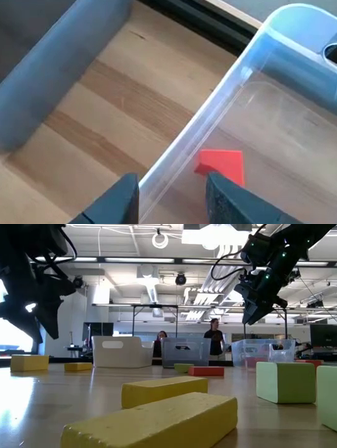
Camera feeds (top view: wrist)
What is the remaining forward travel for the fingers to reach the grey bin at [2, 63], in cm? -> 17.6cm
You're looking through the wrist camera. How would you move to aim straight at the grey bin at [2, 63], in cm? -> Left: 13.1cm, up: 1.7cm
